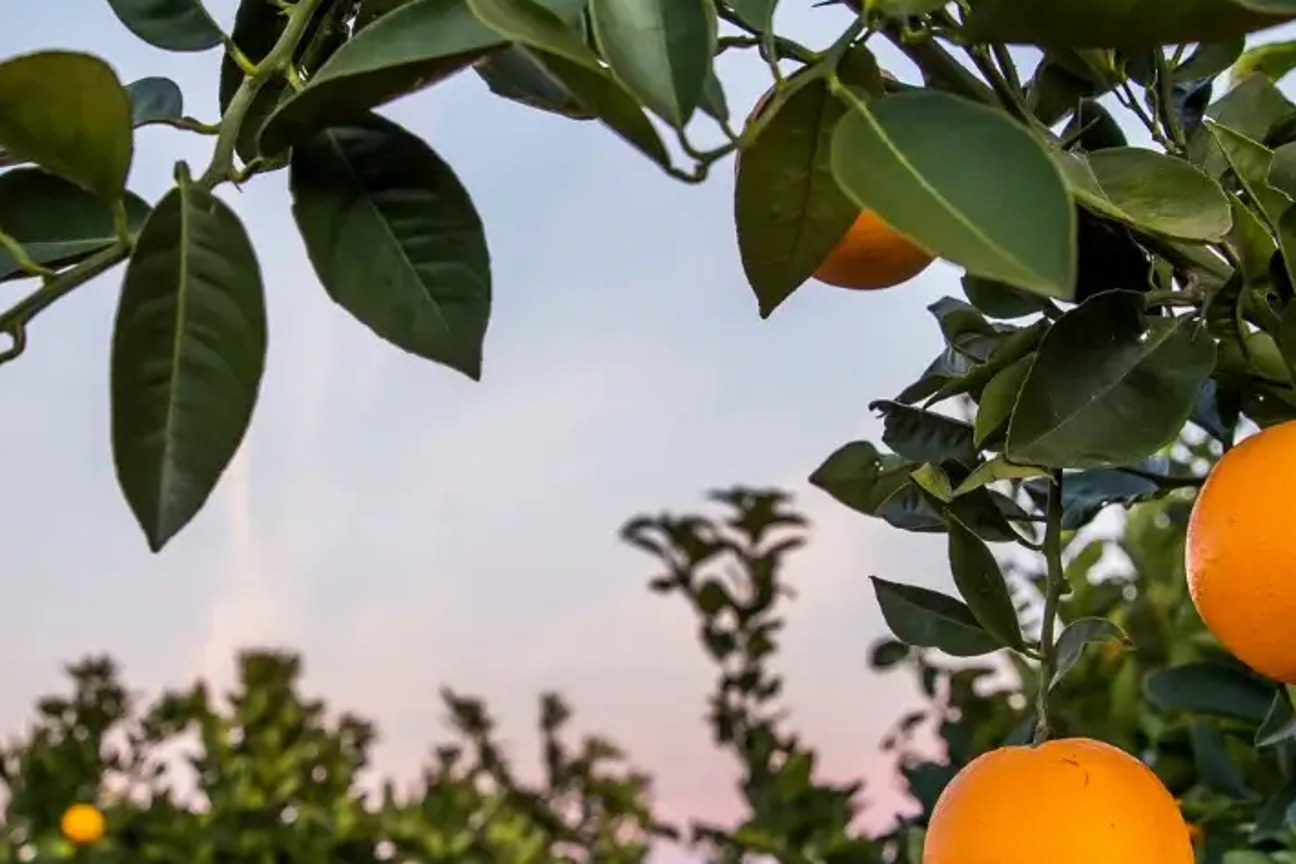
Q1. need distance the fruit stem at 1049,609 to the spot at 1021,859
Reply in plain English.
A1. The spot at 1021,859 lies at a distance from the fruit stem at 1049,609 of about 8 cm.

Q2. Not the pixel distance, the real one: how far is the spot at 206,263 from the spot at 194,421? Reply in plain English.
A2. The real-world distance between the spot at 206,263 and the spot at 194,421 is approximately 4 cm.

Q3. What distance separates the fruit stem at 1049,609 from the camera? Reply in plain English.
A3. The camera sees the fruit stem at 1049,609 at a depth of 56 cm.

